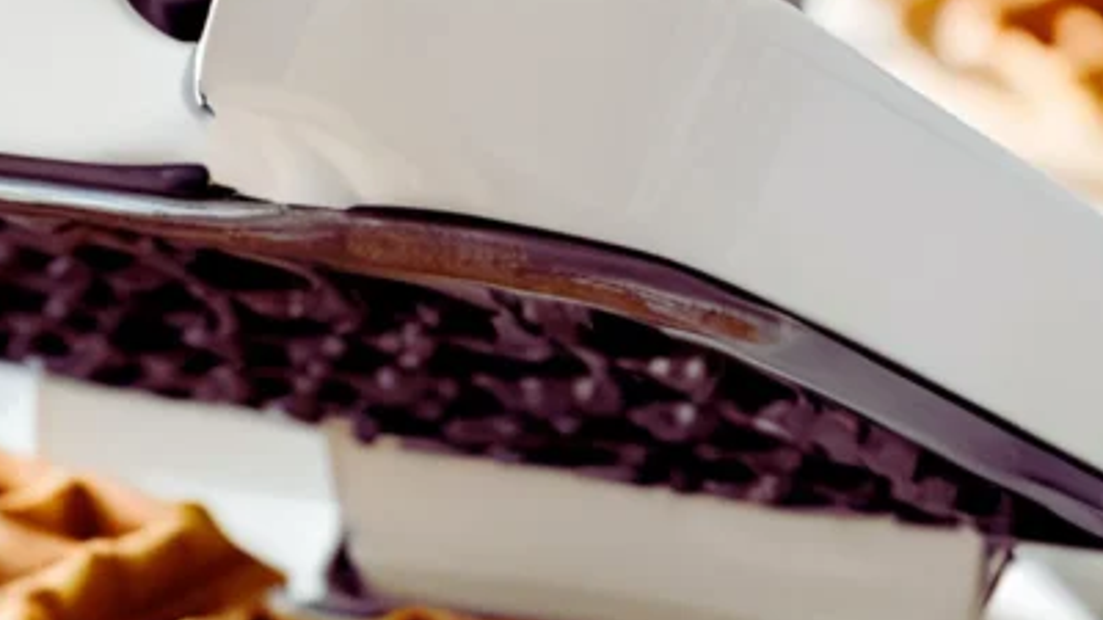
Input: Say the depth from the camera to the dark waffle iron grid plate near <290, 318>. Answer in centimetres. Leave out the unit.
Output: 79.3
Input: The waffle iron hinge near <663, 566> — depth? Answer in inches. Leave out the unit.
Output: 32.9
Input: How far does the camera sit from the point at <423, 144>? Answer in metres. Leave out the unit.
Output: 0.678
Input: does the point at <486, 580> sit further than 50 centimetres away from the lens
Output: Yep.
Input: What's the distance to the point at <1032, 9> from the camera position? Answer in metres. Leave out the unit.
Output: 1.114
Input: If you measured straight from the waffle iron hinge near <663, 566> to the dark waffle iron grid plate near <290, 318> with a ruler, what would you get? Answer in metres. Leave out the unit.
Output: 0.080
